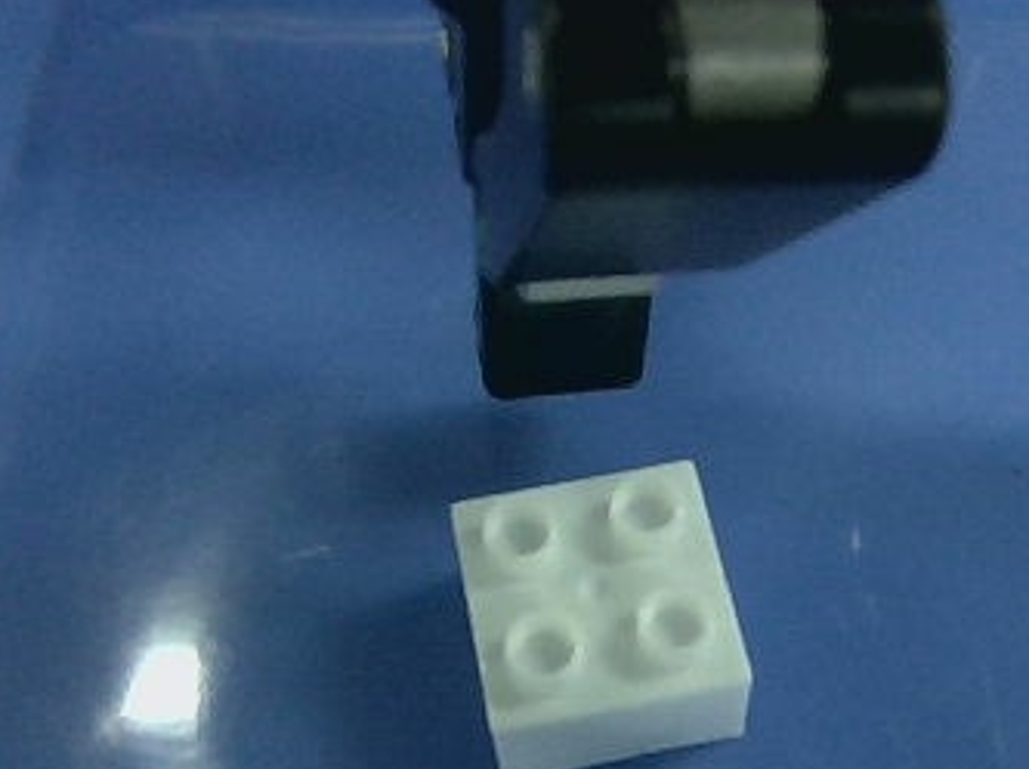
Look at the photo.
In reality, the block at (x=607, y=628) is 3.2 cm wide.
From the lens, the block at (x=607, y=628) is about 17.6 cm away.
